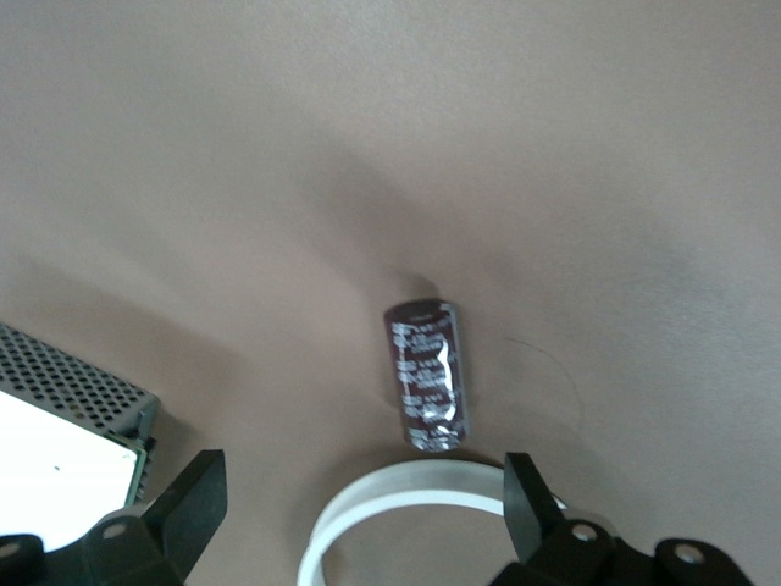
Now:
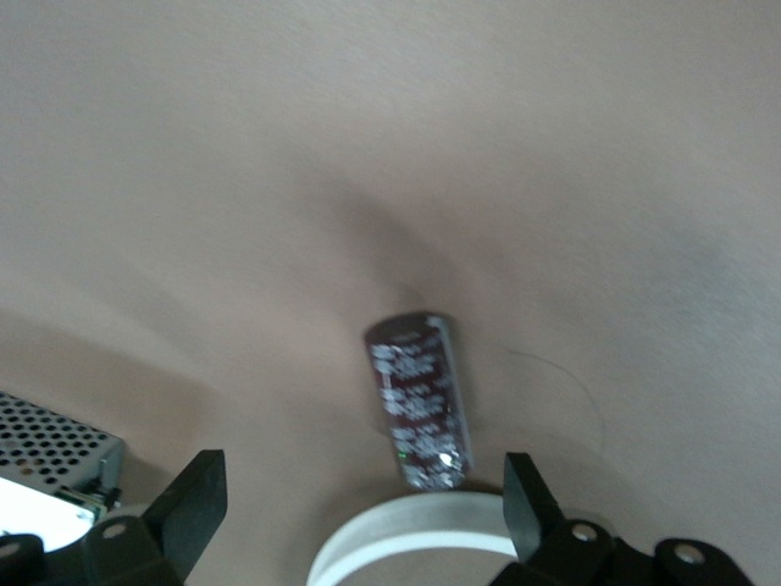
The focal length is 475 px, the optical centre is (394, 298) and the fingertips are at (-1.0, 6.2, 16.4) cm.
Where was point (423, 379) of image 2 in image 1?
[433, 355]
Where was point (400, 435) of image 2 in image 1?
[409, 401]
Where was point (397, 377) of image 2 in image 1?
[411, 351]
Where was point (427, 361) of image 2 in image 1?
[438, 339]
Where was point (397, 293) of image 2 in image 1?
[413, 281]
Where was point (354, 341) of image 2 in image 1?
[373, 319]
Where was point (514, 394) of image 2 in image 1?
[507, 376]
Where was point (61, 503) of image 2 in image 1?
[110, 444]
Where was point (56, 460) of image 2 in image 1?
[103, 409]
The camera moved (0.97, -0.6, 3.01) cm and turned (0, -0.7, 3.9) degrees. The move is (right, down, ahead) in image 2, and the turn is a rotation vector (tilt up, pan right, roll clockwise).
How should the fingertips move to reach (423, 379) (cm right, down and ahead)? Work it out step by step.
Match in image 1: (433, 355)
Lens distortion: small
With the camera's turn undone = (433, 355) rotated by (0, 0.7, -3.9) degrees = (443, 352)
Parallax in y = 352 − 379 = -27 px
Pixels from centre = 352 − 298 = 54 px
Depth = (focal length × move down − pixels from centre × move ahead) / parallax = (475 × (-0.6) − 54 × 3.01) / (-27) = (-285 − 162.54) / (-27) = -447.54 / (-27) = 16.6 cm
Right of the camera = (x − centre x) × depth / focal length = (423 − 394) × 16.6 / 475 = 1.0 cm
Down from the camera = (y − centre y) × depth / focal length = (379 − 298) × 16.6 / 475 = 2.8 cm
Offset = (right, down, depth) − fingertips = (1.0, 2.8, 16.6) − (-1.0, 6.2, 16.4) = (2.0, -3.4, 0.2) cm
Would closing now pinch that exact spot? no
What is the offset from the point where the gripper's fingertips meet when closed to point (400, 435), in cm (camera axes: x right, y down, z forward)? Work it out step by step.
Match in image 1: (409, 401)
Lens distortion: small
With the camera's turn undone = (409, 401) rotated by (0, 0.7, -3.9) degrees = (422, 400)
Parallax in y = 400 − 435 = -35 px
Pixels from centre = 400 − 298 = 102 px
Depth = (focal length × move down − pixels from centre × move ahead) / parallax = (475 × (-0.6) − 102 × 3.01) / (-35) = (-285 − 307.02) / (-35) = -592.02 / (-35) = 16.9 cm
Right of the camera = (x − centre x) × depth / focal length = (400 − 394) × 16.9 / 475 = 0.2 cm
Down from the camera = (y − centre y) × depth / focal length = (435 − 298) × 16.9 / 475 = 4.9 cm
Offset = (right, down, depth) − fingertips = (0.2, 4.9, 16.9) − (-1.0, 6.2, 16.4) = (1.2, -1.3, 0.5) cm
Would closing now pinch that exact spot? maybe
